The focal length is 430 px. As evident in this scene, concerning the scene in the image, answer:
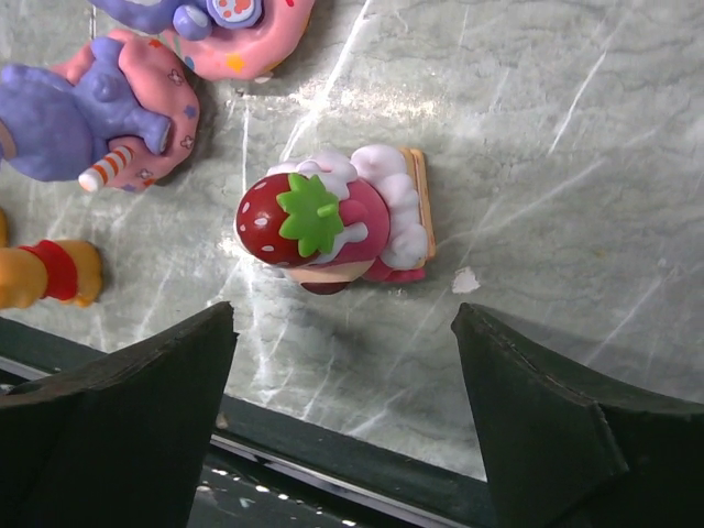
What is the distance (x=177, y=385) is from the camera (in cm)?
10.5

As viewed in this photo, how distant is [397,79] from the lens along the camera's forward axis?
5.75 inches

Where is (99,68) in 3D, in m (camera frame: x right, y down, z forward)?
(-0.093, -0.068, 0.151)

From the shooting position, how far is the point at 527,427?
88 millimetres

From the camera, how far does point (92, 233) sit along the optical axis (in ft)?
0.659

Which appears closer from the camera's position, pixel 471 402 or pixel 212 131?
pixel 471 402

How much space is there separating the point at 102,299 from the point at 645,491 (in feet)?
0.721

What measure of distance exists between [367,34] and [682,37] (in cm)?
9.3

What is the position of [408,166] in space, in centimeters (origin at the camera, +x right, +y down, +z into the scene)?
(1.5, -3.0, 13.4)

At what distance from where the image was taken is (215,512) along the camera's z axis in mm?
202

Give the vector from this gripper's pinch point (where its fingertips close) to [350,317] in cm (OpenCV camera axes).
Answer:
(0.1, 0.3, 1.6)

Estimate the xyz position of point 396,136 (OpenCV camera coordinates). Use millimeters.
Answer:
(12, -43, 149)

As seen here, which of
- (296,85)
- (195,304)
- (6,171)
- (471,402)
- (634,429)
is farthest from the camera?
(6,171)

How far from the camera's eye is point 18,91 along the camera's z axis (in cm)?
13.6

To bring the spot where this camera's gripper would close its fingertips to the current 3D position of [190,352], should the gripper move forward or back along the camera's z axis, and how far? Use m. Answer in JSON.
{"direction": "back", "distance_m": 0.037}

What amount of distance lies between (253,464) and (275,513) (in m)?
0.023

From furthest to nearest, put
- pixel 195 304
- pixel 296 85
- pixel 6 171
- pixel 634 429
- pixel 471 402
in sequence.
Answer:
pixel 6 171 > pixel 195 304 > pixel 296 85 > pixel 471 402 > pixel 634 429

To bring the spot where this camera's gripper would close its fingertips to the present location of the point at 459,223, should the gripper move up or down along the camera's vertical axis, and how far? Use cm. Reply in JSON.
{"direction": "up", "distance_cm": 3.1}

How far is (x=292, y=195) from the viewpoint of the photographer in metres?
0.092

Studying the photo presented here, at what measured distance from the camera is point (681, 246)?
12.7cm

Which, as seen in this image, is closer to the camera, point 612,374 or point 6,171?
point 612,374

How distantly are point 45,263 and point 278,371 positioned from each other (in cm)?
10.5

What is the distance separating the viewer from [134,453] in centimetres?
8.6

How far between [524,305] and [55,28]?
228mm

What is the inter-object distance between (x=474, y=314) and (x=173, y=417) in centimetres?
8.8

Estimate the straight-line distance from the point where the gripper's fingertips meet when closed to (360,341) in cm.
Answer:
2.1

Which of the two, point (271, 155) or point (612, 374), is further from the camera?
point (271, 155)
